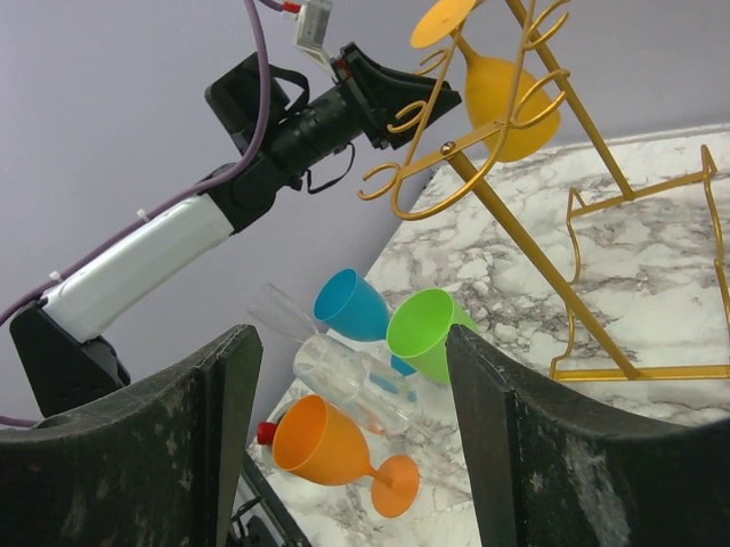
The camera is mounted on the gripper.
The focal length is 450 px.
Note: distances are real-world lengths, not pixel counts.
Operator: what is distance between the spot at pixel (331, 448) and the spot at pixel (194, 327)
Robot: Approximately 0.441 meters.
Operator: Distance of the spot at pixel (18, 422) relative to the spot at pixel (681, 193)?
Robot: Around 0.764 meters.
Operator: Order the spot at pixel (525, 454) and the spot at pixel (194, 327) by distance to the camera: which is closest?
Robot: Looks like the spot at pixel (525, 454).
